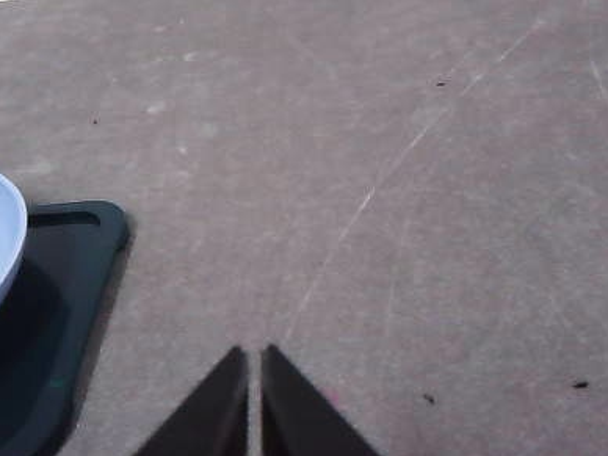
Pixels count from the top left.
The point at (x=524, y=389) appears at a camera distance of 0.260 meters.
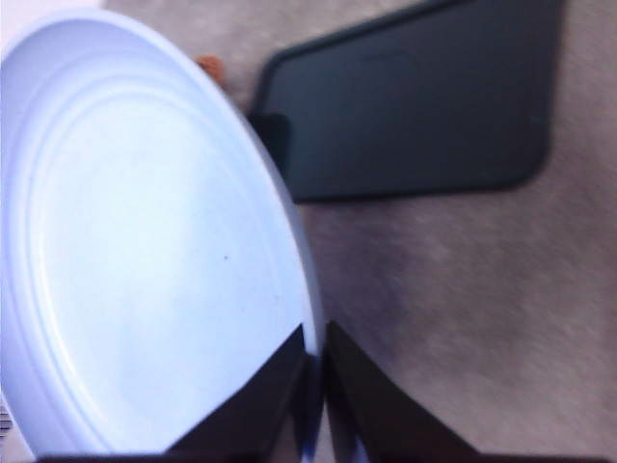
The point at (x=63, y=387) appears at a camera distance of 0.205 meters.
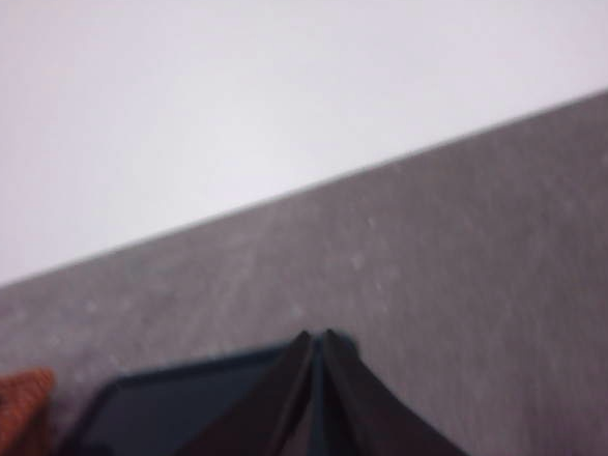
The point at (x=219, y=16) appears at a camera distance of 0.660 meters.
